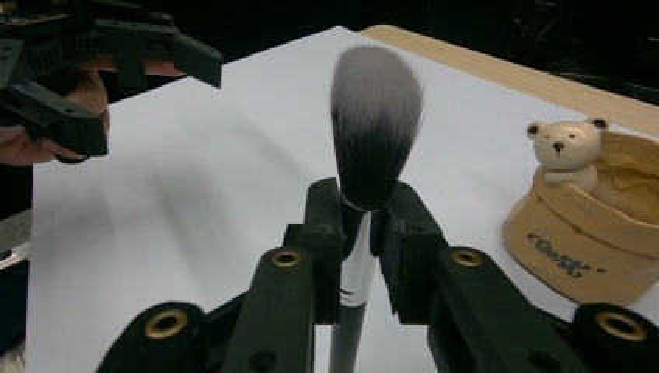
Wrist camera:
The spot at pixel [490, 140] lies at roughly 13 inches from the camera.
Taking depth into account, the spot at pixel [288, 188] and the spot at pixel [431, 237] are 10 inches apart.
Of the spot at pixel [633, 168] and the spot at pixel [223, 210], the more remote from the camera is the spot at pixel [223, 210].
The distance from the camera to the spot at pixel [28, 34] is 7 inches.
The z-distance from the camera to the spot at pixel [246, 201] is 12 inches.
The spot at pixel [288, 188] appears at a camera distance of 12 inches.
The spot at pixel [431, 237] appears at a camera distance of 3 inches.
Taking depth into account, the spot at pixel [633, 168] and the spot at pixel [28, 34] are 14 inches apart.
